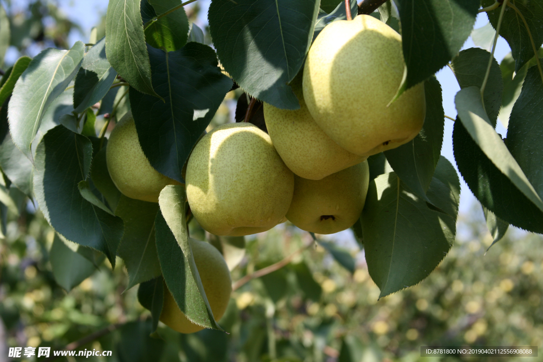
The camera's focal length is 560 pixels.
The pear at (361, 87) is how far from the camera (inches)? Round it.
12 in.
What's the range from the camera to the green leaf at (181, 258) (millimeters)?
377 mm.
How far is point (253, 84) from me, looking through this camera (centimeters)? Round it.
36 cm.
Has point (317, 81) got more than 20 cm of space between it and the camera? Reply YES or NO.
YES.
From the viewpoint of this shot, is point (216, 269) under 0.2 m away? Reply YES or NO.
NO.
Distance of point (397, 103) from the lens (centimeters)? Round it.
31 cm.
